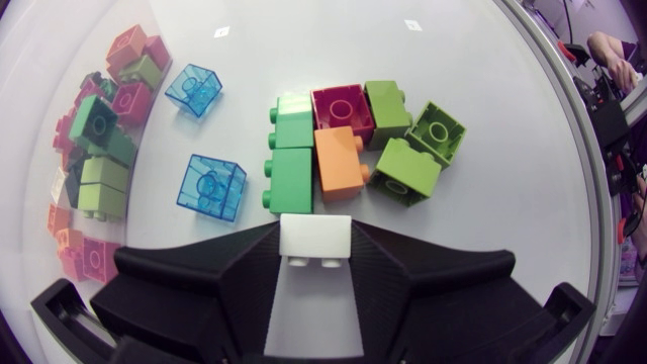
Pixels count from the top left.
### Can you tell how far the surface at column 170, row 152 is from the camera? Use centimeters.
about 14.8 cm

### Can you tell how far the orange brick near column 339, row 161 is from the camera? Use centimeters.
about 10.8 cm

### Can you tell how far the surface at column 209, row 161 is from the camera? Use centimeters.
about 12.0 cm

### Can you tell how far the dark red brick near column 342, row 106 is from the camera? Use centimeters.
about 13.3 cm

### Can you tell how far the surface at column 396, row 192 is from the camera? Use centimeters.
about 12.2 cm

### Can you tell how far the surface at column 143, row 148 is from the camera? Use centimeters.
about 15.1 cm

